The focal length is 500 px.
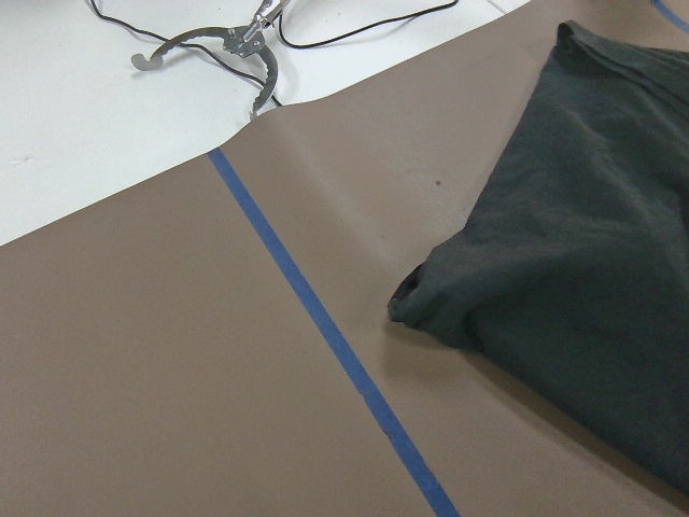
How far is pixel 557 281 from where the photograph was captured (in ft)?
0.986

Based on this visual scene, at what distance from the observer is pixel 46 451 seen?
26.8 cm

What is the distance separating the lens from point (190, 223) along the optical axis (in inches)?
13.31

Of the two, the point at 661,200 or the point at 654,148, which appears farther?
the point at 654,148

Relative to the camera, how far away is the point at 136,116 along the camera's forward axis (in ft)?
1.762

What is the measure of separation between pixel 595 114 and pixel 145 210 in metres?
0.330

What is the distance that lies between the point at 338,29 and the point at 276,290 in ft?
1.370

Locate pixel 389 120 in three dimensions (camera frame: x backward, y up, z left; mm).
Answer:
(-379, 107, -33)

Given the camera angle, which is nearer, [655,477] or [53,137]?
[655,477]

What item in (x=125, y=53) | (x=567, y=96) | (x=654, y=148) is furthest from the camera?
(x=125, y=53)

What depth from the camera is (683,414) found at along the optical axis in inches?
9.70

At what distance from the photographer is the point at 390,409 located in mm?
271

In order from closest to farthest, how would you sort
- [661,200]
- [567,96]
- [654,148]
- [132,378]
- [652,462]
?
[652,462] → [132,378] → [661,200] → [654,148] → [567,96]

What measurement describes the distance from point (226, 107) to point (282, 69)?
8.2cm

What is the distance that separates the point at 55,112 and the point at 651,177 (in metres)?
0.572

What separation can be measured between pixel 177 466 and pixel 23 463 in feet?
0.275

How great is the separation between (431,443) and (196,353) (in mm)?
141

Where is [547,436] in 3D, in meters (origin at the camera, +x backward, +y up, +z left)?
(-0.261, -0.092, -0.106)

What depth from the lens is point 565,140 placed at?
0.354m

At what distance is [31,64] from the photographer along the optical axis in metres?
0.587

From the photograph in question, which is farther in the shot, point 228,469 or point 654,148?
point 654,148

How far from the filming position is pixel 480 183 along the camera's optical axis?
1.139 feet

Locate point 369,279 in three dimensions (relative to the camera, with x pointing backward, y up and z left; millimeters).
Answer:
(-312, -11, -15)
